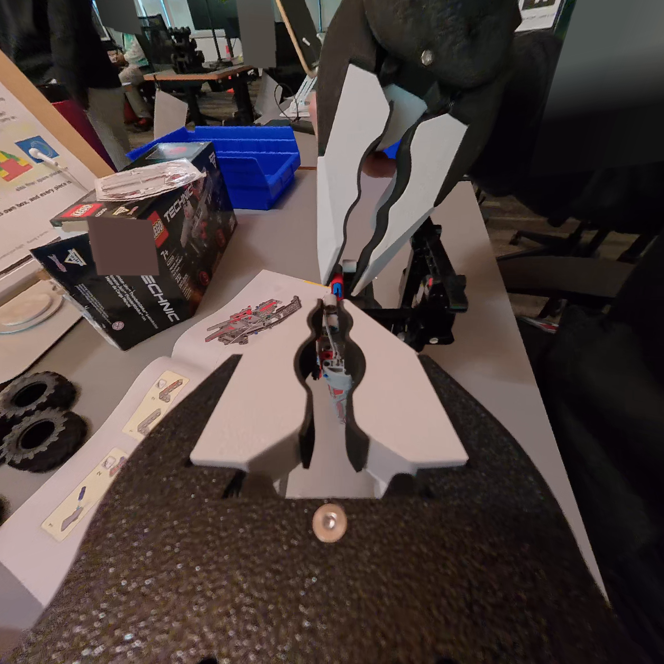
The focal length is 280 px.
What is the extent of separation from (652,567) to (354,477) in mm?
224

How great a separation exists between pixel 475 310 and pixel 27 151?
570 millimetres

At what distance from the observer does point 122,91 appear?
134.7 cm

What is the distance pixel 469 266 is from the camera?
43.2 cm

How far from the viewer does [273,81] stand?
325.4 cm

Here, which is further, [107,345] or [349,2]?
[107,345]

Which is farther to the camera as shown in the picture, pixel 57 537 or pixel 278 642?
pixel 57 537

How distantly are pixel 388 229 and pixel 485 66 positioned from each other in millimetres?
84

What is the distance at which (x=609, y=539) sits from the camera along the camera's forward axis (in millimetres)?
223

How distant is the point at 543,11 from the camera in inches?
49.02

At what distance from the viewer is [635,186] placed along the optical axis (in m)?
0.269

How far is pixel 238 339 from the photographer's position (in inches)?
13.24

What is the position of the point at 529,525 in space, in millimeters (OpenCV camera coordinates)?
(38, 37, 54)

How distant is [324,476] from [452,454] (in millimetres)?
205

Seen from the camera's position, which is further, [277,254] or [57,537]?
[277,254]

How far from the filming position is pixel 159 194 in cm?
31.6

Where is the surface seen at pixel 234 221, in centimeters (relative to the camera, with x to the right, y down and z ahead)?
(-18.7, -21.3, 53.5)
